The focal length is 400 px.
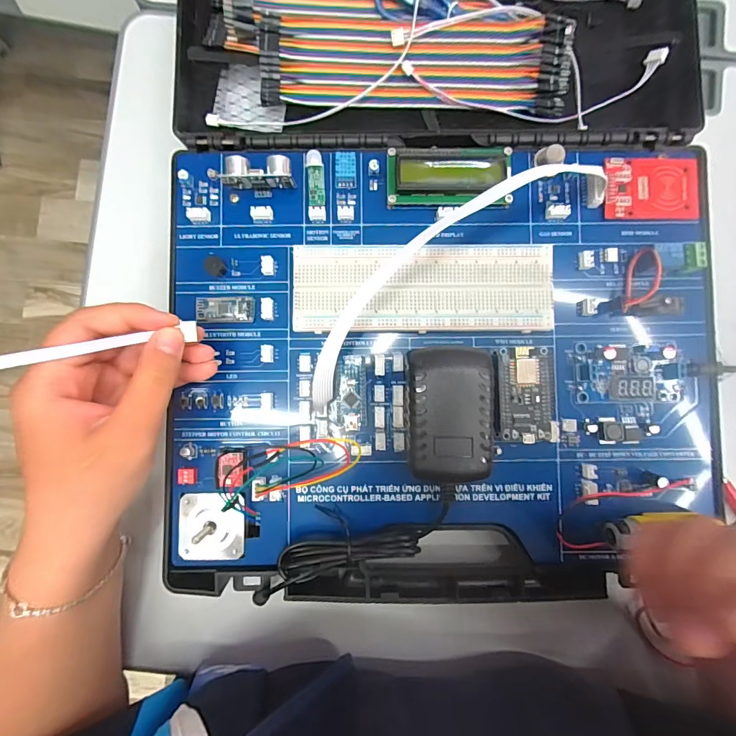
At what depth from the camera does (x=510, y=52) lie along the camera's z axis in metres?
0.28

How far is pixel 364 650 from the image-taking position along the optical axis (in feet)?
0.94

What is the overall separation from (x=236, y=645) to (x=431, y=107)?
0.41 m

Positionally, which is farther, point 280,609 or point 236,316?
point 280,609

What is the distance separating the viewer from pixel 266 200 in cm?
26.4

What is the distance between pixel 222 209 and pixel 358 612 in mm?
301

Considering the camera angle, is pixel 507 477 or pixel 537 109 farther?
pixel 537 109

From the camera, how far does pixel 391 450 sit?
10.15 inches

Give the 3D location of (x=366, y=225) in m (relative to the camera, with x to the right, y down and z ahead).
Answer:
(-0.001, -0.095, 0.266)

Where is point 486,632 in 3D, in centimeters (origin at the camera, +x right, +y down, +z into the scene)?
(8.7, 19.6, 29.6)

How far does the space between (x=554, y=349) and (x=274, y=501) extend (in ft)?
0.68

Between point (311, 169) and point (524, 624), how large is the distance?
1.158ft

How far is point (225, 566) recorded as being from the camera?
0.839ft

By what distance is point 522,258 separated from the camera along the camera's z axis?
0.836 feet

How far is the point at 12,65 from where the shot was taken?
89.8 centimetres

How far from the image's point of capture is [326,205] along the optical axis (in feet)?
0.86

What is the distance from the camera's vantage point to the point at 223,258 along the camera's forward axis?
263 mm

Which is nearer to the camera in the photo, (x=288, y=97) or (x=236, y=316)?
(x=236, y=316)

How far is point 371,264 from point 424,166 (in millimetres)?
70

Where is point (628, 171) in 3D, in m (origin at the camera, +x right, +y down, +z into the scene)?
(0.171, -0.129, 0.263)

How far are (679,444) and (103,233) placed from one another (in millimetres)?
433
